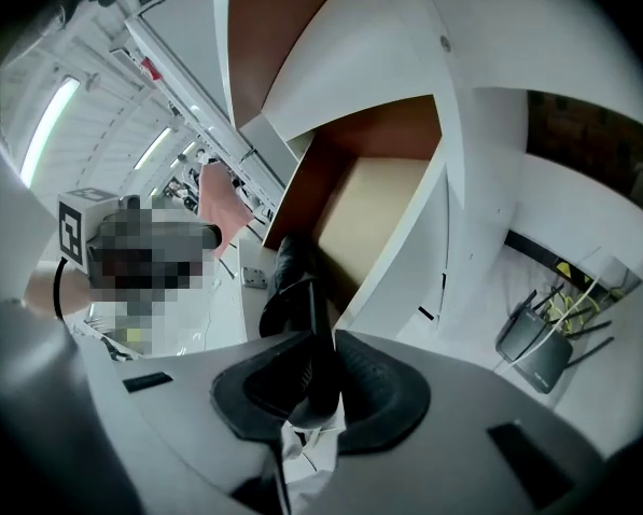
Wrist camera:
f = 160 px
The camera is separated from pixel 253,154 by 20.8 in.
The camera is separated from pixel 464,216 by 3.9 in.
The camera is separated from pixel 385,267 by 4.2 in.
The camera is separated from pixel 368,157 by 11.5 in.
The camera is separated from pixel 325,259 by 13.1 in.
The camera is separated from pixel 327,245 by 13.4 in.
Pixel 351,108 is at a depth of 3.9 in.
